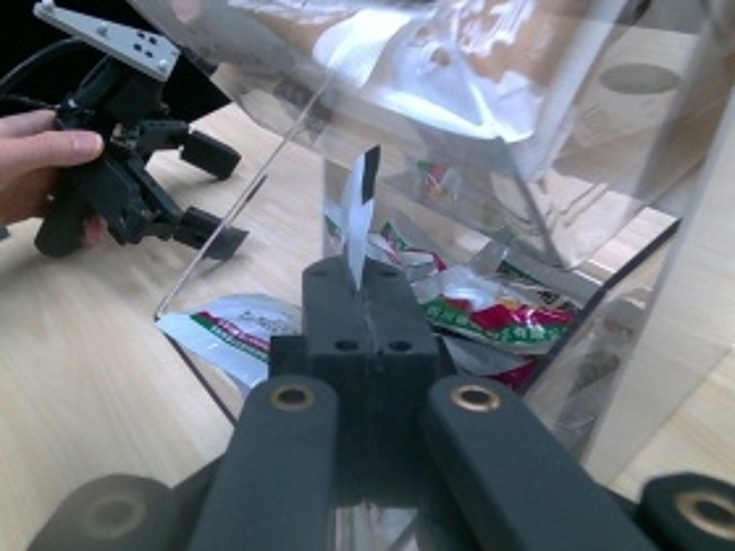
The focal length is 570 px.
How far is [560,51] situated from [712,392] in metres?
0.210

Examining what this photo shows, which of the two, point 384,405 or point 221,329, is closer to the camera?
point 384,405

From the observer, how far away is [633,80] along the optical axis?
0.354 feet

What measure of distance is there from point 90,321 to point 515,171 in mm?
304

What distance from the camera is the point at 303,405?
0.232 feet

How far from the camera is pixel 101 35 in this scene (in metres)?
0.290

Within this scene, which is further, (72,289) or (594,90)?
(72,289)

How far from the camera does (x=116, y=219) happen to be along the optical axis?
0.309 m

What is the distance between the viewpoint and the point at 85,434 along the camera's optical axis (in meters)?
0.267

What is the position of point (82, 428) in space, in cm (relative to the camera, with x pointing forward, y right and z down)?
(27.0, -14.3, 7.7)

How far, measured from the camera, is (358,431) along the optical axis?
8.3 centimetres

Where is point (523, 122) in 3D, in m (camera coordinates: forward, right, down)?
(0.093, 0.024, -0.024)

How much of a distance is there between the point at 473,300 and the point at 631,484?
100mm

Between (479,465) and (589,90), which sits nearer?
(479,465)

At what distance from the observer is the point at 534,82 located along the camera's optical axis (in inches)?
3.63

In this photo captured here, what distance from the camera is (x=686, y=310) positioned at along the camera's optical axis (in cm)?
17.9

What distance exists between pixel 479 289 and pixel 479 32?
0.115 metres
